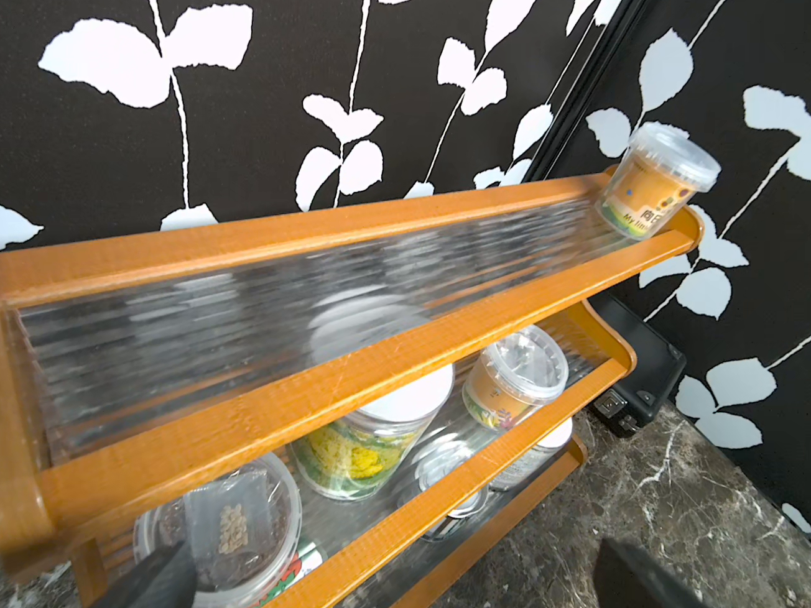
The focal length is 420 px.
Along where the gripper points, the separation between its tips and the pale round lid at column 420, row 396 is 0.118 metres.
Measured sideways from the fingers, the position of the pale round lid at column 420, row 396 is 0.013 metres right.
